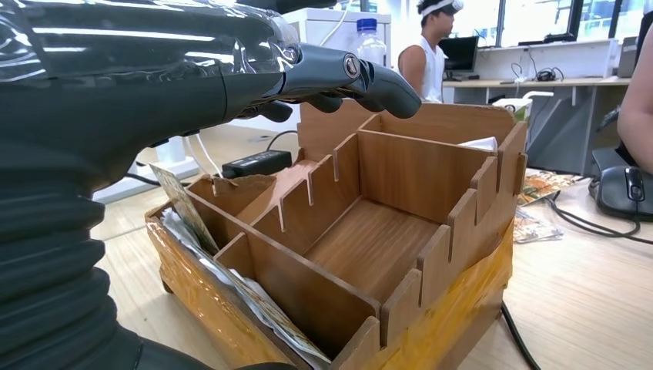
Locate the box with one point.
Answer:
(370, 247)

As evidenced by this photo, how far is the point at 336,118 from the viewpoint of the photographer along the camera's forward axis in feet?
0.870

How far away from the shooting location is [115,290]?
265 millimetres

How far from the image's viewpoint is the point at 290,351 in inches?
4.62
